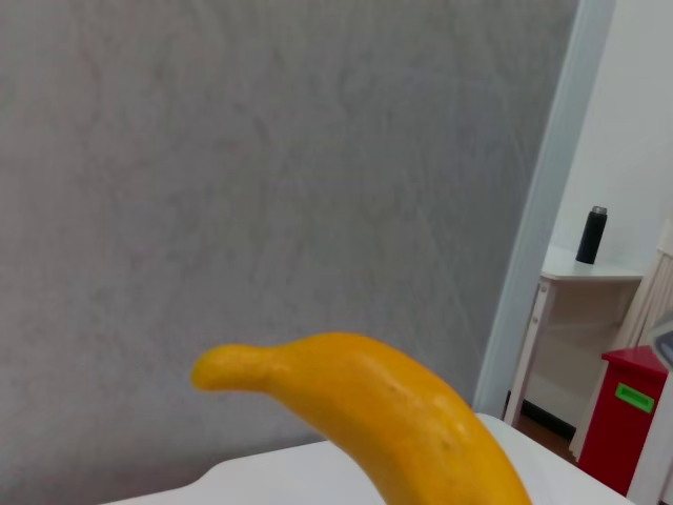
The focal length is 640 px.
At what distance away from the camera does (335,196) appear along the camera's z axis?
0.613 meters

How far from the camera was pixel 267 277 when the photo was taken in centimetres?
59.6

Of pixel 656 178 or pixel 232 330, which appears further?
pixel 656 178

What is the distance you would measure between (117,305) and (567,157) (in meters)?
0.564

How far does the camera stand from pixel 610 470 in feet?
6.001

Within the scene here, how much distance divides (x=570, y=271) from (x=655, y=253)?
306 mm

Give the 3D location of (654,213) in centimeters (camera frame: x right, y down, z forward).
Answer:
(108.1, -14.1, 215.3)

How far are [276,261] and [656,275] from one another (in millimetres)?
1859

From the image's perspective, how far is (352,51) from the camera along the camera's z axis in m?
0.572

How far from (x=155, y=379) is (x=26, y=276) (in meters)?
0.146

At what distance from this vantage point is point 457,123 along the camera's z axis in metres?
0.675

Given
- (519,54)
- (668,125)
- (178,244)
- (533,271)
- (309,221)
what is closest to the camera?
(178,244)

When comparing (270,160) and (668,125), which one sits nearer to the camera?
(270,160)

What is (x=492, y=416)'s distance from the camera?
0.841m

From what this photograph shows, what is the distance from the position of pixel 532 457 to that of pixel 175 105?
546 millimetres

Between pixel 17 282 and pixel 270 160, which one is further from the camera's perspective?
pixel 270 160

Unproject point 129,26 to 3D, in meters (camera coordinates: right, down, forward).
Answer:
(-0.141, -0.162, 0.459)

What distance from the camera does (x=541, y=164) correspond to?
0.778m

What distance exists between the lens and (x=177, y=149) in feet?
1.661

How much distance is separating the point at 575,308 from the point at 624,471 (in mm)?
650

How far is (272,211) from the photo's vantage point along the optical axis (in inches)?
22.72

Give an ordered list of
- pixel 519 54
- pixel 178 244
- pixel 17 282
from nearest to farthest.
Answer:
pixel 17 282
pixel 178 244
pixel 519 54

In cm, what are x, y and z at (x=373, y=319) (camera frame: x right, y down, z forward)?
(4.8, 7.0, 69.6)
